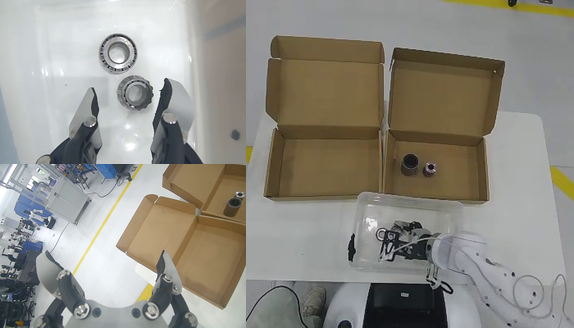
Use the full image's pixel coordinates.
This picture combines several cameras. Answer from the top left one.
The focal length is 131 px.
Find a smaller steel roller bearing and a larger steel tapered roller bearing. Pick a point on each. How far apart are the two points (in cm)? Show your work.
Smaller steel roller bearing: pixel (134, 92), depth ≈ 14.5 cm
Larger steel tapered roller bearing: pixel (117, 53), depth ≈ 13.7 cm
Gap in the image plane ≈ 4.6 cm
Depth gap = 14.5 - 13.7 = 0.8 cm
Total distance = √(gap in the image plane² + depth gap²) = √(4.6² + 0.8²) = 4.7 cm
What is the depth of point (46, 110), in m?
0.138
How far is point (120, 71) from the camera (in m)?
0.133
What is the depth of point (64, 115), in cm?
14.1
